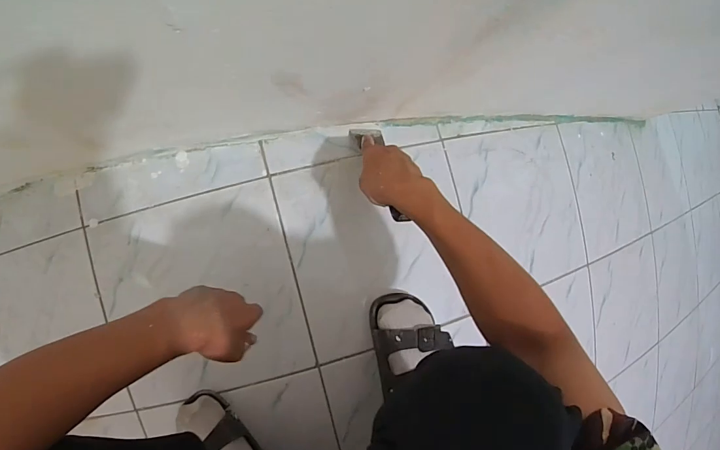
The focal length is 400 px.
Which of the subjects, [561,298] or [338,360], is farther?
[561,298]

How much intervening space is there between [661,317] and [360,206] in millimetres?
891

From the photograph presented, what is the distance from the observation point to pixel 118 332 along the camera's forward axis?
0.879 feet

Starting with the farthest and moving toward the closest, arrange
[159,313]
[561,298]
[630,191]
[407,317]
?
1. [630,191]
2. [561,298]
3. [407,317]
4. [159,313]

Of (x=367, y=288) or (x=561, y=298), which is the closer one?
(x=367, y=288)

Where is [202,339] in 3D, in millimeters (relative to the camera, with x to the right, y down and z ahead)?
(-140, 104, 332)

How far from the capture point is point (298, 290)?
58.4cm

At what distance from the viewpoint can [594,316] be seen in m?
0.75

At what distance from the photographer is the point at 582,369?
0.937ft

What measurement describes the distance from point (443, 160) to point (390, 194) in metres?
0.25

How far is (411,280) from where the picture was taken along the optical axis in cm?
63.2

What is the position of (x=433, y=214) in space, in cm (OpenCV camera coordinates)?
(7.9, -1.2, 42.9)

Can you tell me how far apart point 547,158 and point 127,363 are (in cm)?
77.0

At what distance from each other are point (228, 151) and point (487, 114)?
46.3cm

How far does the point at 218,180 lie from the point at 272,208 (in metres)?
0.09

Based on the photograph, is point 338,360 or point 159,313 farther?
point 338,360

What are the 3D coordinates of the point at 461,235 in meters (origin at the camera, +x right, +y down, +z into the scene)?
(0.107, 0.010, 0.415)

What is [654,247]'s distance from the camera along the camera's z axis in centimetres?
83.0

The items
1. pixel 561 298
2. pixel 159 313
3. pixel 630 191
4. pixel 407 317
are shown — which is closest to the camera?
pixel 159 313

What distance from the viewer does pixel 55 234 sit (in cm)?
48.3

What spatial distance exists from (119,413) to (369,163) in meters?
0.53

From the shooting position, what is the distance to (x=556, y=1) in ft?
1.06

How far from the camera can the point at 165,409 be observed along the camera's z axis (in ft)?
1.67
